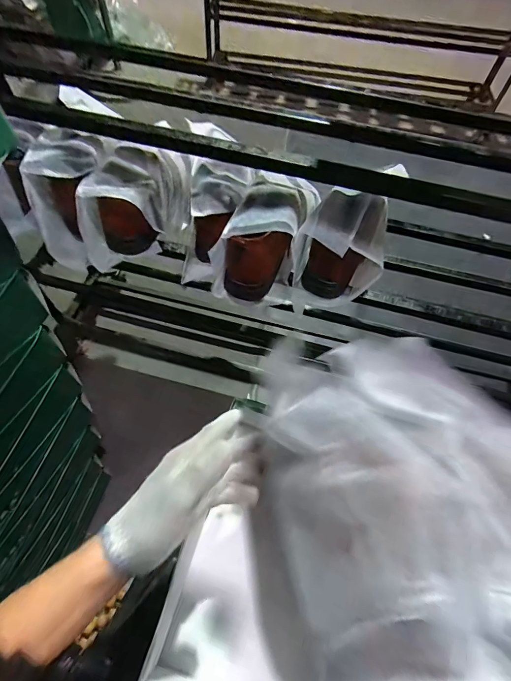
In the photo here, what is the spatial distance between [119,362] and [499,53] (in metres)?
2.417

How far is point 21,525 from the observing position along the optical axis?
63.7 cm

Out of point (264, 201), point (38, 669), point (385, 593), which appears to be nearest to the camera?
point (385, 593)

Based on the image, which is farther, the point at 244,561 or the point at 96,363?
the point at 96,363

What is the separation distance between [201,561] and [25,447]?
0.348 meters

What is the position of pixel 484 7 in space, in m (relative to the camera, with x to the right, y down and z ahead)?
(1.127, -1.644, 1.767)

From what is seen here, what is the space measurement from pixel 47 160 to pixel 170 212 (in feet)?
0.673

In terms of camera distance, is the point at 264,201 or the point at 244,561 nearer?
the point at 244,561

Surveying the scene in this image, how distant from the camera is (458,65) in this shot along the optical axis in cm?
198.4

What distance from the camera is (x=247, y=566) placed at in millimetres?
473

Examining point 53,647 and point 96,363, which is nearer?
point 53,647

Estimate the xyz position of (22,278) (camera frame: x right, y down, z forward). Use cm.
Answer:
(-31.6, -8.4, 48.6)

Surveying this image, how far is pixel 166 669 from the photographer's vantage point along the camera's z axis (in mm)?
413

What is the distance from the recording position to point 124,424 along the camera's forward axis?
50.35 inches

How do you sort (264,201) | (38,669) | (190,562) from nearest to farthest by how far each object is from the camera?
(38,669) < (190,562) < (264,201)

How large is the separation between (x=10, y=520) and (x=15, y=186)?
1.888ft

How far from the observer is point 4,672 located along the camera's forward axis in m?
0.273

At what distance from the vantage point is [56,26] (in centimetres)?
177.6

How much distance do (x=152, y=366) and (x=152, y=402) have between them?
0.135 m

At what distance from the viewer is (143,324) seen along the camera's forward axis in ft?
3.987

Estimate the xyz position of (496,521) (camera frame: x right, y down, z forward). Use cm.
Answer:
(14.8, 11.1, 22.0)

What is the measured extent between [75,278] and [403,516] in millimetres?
1161

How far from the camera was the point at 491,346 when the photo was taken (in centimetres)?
122.0
